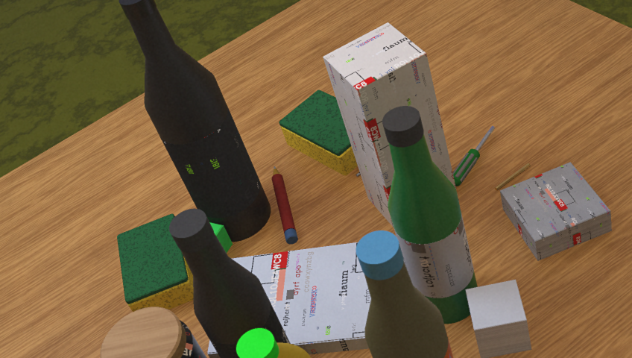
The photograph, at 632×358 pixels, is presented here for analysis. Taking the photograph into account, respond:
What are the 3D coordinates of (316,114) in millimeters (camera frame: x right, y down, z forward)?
(0, -76, 1024)

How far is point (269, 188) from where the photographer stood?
1.011m

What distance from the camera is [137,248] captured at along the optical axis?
943 mm

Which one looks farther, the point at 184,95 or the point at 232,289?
the point at 184,95

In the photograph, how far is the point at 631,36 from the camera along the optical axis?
3.392 ft

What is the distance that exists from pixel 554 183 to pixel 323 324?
0.268 m

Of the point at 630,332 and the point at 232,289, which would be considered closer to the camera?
the point at 232,289

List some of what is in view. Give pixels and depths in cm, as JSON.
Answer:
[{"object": "box", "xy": [376, 89], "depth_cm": 78.3}, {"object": "screwdriver", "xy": [469, 160], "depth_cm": 93.7}]

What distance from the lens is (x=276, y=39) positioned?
1233mm

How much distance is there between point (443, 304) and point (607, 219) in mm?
181

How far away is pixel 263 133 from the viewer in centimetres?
108.7

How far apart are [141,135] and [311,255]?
373 millimetres

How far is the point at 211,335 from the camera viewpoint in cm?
71.5

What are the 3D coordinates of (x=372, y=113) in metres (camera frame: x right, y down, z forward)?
(0.052, -0.060, 0.796)

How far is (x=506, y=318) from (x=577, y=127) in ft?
0.977

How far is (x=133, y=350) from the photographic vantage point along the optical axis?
726 mm

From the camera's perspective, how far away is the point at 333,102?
103.1 centimetres

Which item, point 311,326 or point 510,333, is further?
point 311,326
